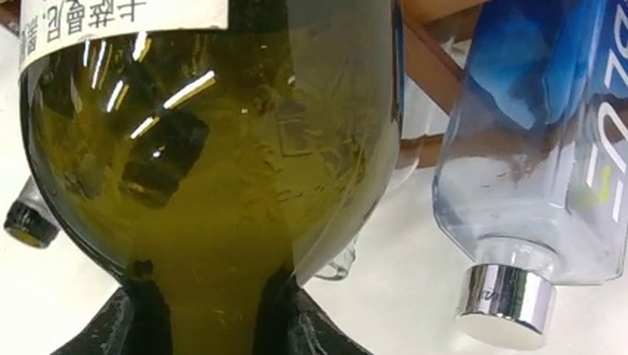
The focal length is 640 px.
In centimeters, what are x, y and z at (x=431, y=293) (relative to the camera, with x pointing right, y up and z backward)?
(7.1, -7.3, -40.4)

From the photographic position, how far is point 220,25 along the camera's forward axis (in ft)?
0.315

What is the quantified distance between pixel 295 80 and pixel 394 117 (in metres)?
0.028

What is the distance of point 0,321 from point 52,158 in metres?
0.332

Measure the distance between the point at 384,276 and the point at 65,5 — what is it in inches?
13.14

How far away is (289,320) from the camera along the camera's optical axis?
4.62 inches

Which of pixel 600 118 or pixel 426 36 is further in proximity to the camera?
pixel 426 36

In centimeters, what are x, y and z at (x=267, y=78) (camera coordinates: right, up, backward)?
(-0.8, 1.5, -10.0)

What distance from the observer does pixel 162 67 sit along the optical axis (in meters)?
0.095

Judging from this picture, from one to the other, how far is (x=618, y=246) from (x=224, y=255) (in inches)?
8.18

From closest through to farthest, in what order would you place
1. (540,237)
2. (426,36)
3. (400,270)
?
(540,237) < (426,36) < (400,270)

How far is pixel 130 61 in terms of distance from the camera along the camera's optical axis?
0.095m

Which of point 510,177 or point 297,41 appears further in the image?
point 510,177

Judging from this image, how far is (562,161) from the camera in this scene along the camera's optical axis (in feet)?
0.822

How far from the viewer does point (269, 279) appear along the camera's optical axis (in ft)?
0.364

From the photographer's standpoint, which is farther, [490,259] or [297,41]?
[490,259]

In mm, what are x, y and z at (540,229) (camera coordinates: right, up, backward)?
(82, -20, -248)

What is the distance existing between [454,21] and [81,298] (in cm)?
27.2

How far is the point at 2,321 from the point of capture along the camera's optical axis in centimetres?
37.9

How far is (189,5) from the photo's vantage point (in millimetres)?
95

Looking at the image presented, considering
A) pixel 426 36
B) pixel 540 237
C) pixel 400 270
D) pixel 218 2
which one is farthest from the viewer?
pixel 400 270

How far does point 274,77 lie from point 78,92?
31mm

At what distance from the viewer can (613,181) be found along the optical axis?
270mm
